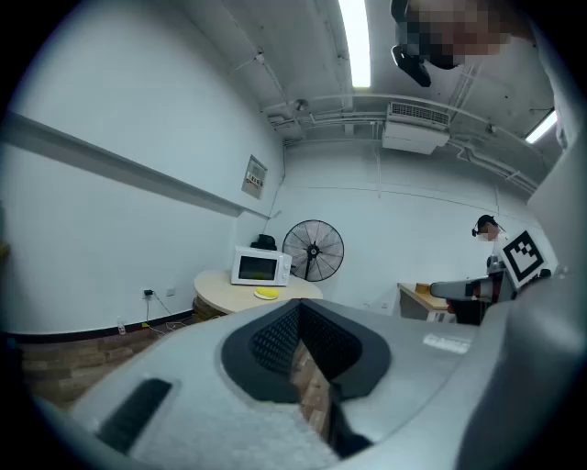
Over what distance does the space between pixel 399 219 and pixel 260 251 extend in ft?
6.718

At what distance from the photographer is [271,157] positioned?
7.353 feet

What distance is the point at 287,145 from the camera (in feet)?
8.446

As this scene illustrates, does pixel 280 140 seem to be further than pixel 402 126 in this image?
Yes

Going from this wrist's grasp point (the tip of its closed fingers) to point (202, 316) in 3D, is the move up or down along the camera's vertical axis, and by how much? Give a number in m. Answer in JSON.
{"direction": "down", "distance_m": 0.843}

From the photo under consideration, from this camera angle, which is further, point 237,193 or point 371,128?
point 371,128

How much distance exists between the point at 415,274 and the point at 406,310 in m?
0.557

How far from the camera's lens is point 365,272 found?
1.916 m

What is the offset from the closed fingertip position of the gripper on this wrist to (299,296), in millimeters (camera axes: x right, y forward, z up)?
(8, 824, -399)

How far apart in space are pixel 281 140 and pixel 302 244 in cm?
208.7

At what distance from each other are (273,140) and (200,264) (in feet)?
7.516

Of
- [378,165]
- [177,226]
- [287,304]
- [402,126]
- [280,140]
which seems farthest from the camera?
[280,140]

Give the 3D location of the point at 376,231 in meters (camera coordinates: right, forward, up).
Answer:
(1.207, 1.946, 0.012)

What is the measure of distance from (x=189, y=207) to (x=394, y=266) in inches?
109.13

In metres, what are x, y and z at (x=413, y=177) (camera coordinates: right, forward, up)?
(1.922, 1.814, 0.913)

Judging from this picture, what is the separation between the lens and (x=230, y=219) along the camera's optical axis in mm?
1831

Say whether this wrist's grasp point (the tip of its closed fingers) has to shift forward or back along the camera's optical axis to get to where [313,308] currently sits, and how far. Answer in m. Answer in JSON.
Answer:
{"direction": "back", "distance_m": 0.018}

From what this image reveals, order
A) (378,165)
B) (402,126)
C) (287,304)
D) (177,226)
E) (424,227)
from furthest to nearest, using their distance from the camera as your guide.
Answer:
1. (378,165)
2. (424,227)
3. (402,126)
4. (177,226)
5. (287,304)

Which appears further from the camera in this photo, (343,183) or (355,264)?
(343,183)

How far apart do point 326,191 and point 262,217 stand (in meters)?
1.184

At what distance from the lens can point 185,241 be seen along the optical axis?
1.262m

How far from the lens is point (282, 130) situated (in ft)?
7.311

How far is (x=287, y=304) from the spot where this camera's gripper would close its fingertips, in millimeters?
19

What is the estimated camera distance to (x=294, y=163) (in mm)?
2554

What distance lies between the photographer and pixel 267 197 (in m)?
2.319

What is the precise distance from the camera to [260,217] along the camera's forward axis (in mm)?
2299

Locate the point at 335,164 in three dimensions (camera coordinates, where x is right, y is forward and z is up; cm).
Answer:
(67.6, 228.1, 120.9)
